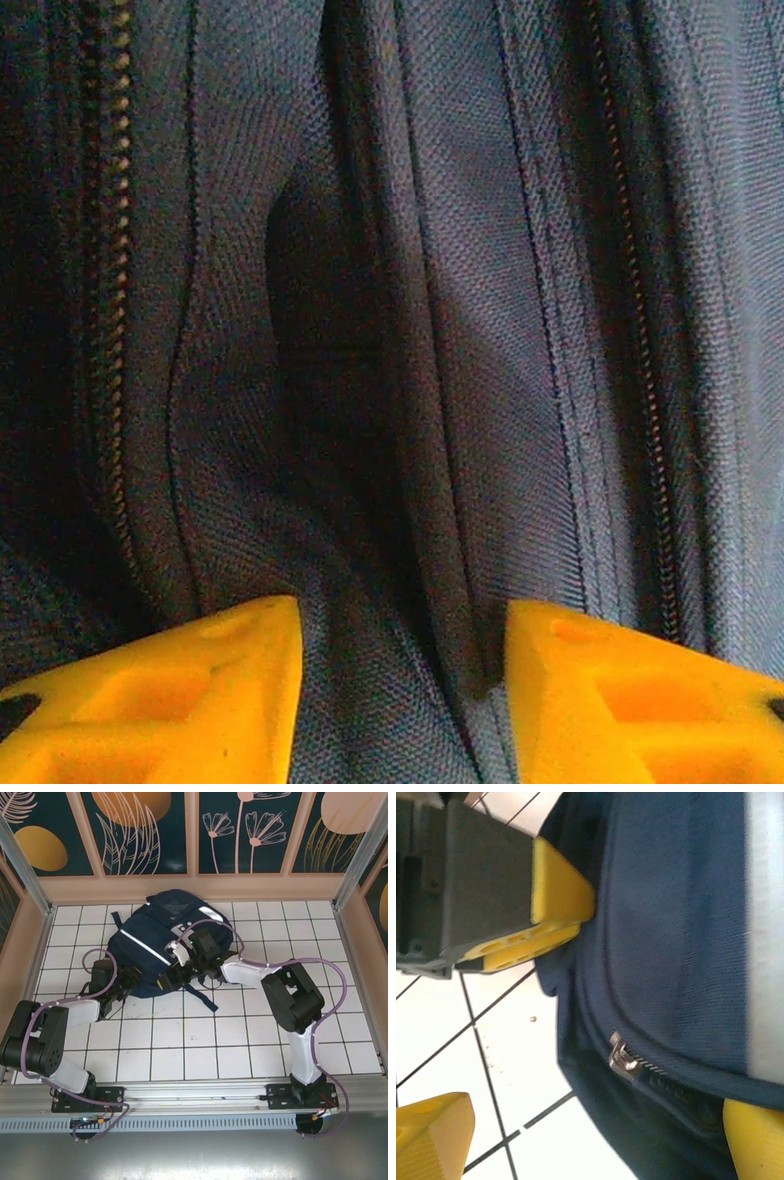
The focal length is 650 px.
Q: What is the depth value of pixel column 591, row 28, in centimeters?
A: 8.2
Q: Depth estimate for the navy fabric located at column 394, row 488, please. Use centimeters.
A: 9.4
Q: Q: distance between the navy fabric located at column 394, row 488 and pixel column 150, row 708, in centimeters?
A: 4.1
Q: the depth at pixel column 441, row 111, in centimeters?
A: 8.1
